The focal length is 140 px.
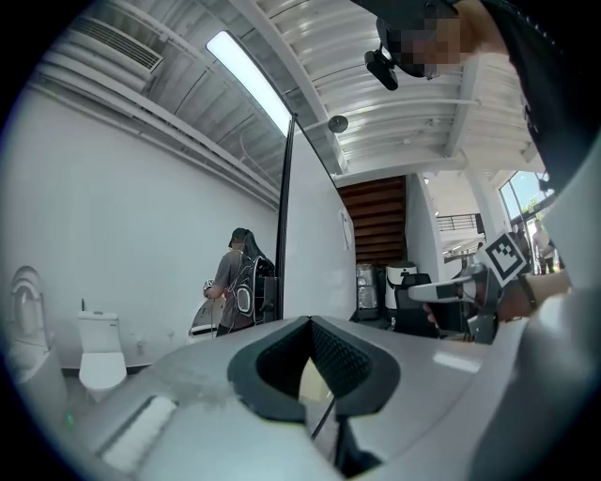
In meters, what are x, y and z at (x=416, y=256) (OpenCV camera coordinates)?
(2.161, 0.281, 2.306)

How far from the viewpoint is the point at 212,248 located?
1894 millimetres

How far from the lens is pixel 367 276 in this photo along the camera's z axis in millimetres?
2600

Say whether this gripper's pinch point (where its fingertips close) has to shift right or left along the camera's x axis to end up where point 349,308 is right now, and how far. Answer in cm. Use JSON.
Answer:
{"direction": "right", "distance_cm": 33.0}

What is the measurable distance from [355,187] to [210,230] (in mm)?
2497

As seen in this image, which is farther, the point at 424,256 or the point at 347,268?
the point at 424,256

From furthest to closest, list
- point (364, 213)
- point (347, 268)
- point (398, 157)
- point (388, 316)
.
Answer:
point (364, 213), point (388, 316), point (398, 157), point (347, 268)

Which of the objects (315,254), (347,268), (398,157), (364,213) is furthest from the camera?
(364,213)

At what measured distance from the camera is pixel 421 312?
118.3cm

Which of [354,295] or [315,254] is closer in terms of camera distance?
[315,254]

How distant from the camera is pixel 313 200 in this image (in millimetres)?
510

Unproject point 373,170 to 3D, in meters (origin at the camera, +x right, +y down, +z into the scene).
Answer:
(1.011, -1.054, 1.825)

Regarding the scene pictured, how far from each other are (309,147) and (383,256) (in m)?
3.492

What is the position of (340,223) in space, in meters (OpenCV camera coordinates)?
(0.234, -0.125, 0.895)

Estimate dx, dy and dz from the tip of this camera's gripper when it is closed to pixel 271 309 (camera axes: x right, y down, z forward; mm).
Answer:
(-71, 79, 150)

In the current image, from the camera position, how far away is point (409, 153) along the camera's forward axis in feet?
5.222

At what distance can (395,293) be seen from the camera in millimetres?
1433

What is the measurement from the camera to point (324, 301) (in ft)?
1.698

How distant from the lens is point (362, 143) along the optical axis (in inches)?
65.41

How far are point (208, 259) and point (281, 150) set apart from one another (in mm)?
1933

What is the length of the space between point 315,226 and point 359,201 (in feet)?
7.773

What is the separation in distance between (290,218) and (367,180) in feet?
7.355

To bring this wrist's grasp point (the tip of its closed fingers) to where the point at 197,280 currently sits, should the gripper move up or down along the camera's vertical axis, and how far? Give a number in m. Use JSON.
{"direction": "down", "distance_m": 0.464}

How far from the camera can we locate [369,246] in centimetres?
328.9

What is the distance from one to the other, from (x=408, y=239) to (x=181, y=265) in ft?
13.371

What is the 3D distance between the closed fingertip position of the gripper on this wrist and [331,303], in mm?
547

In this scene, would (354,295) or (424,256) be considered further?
(424,256)
